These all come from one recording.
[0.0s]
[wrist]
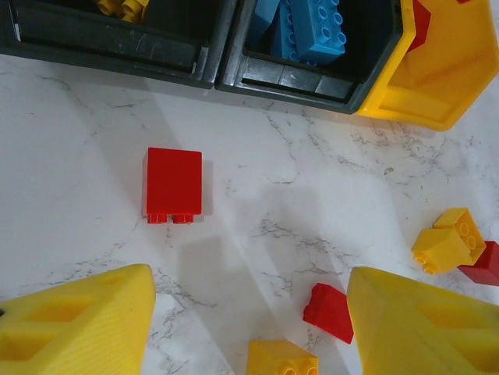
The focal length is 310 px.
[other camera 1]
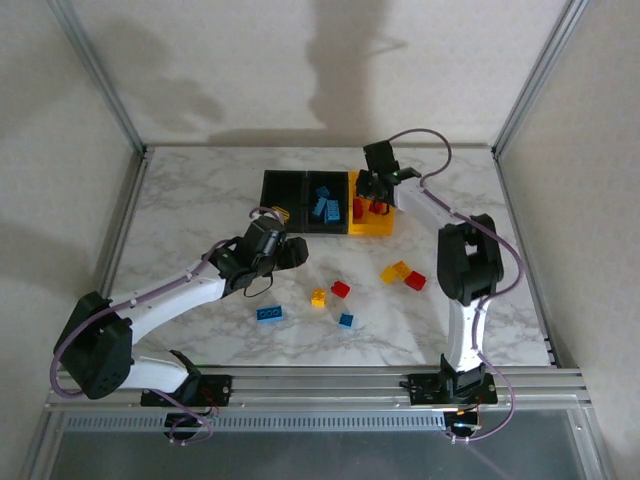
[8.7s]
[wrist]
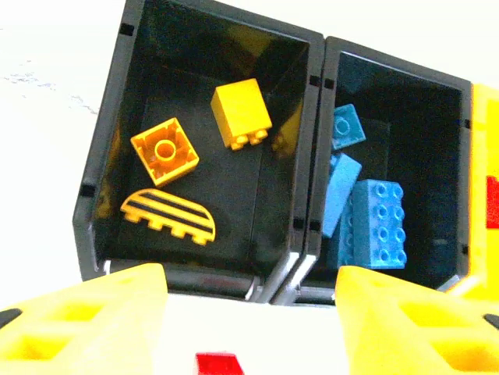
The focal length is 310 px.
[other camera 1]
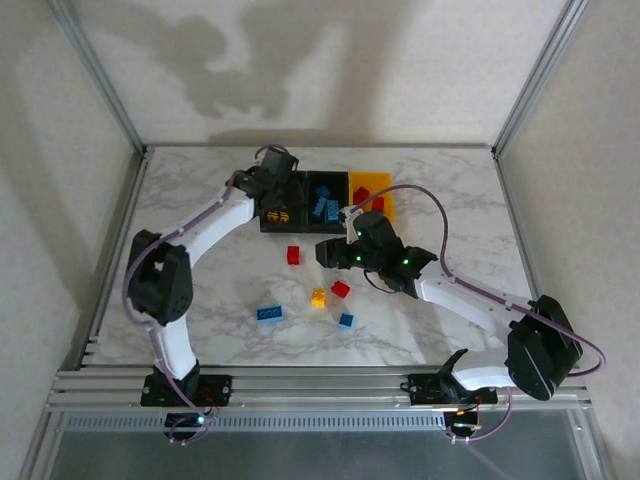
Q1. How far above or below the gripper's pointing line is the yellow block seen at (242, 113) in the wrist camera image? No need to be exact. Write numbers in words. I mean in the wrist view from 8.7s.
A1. Nine millimetres up

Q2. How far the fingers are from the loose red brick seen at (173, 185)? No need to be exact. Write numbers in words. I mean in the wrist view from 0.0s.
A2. Ninety-eight millimetres

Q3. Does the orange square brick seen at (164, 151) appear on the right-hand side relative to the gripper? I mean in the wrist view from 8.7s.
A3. No

